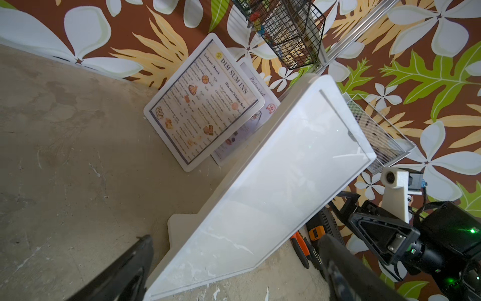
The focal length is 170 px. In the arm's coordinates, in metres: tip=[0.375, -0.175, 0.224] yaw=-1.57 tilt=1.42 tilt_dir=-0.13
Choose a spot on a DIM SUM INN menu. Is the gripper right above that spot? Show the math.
DIM SUM INN menu: pixel (209, 98)
Spot straight below the gripper: below the picture
Gap right in the picture ≈ -0.021 m
Gap up in the picture ≈ 0.280 m
Picture right, in the arm's axes = (cos(yaw), sin(yaw)) = (cos(-1.57), sin(-1.57)) = (0.001, -1.000)
Picture up, in the arm's axes = (-sin(yaw), cos(yaw)) = (1.000, 0.001)
Move = gap right * picture right + gap up * picture up = -0.021 * (0.001, -1.000) + 0.280 * (1.000, 0.001) = (0.280, 0.021) m
New position = tip + move = (0.375, -0.175) + (0.280, 0.021) = (0.655, -0.154) m
Distance to move = sqrt(0.280^2 + 0.021^2) = 0.281 m
Lined up (within 0.02 m)? 0.281 >= 0.02, so no
